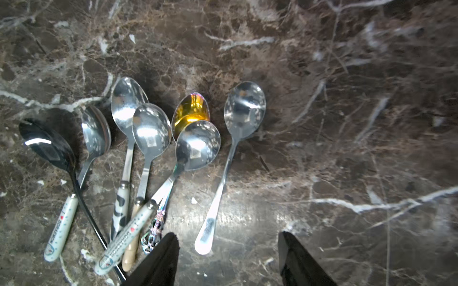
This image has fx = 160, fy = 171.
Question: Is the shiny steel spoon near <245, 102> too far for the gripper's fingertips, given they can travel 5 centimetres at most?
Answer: Yes.

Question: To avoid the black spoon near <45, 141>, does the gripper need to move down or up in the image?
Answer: Down.

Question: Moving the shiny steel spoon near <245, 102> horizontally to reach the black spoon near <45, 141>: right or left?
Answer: Left.

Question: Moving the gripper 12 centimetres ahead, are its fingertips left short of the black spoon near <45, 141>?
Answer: No.

